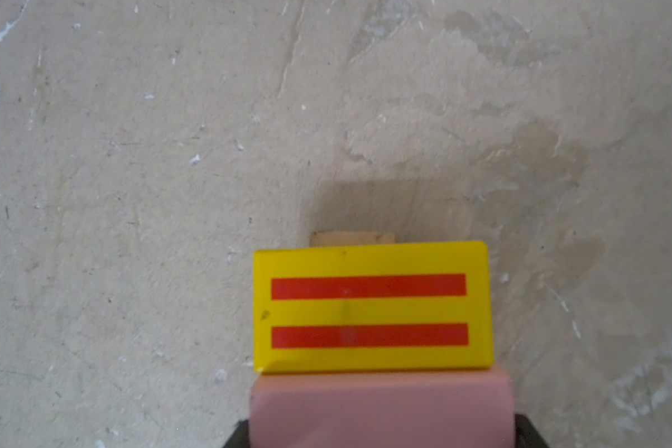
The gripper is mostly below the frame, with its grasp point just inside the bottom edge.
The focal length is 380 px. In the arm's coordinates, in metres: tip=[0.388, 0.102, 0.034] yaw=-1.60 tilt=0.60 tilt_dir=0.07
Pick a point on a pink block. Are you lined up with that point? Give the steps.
Pink block: at (374, 447)
Going straight down, the gripper lands at: (370, 443)
Error right in the image ≈ 0.003 m
Error up in the image ≈ 0.006 m
Image right, in the arm's axes = (cos(yaw), sin(yaw)) = (cos(-1.60), sin(-1.60)) = (-0.029, -1.000)
Image up, in the arm's axes = (-sin(yaw), cos(yaw)) = (1.000, -0.029)
Move = error right × image right + error up × image up = 0.003 × (-0.029, -1.000) + 0.006 × (1.000, -0.029) = (0.006, -0.003) m
New position = tip + move = (0.388, 0.102) + (0.006, -0.003) = (0.394, 0.099) m
Distance to move = √(0.006² + (-0.003)²) = 0.007 m
Lined up (within 0.02 m)? 0.007 < 0.02, so yes
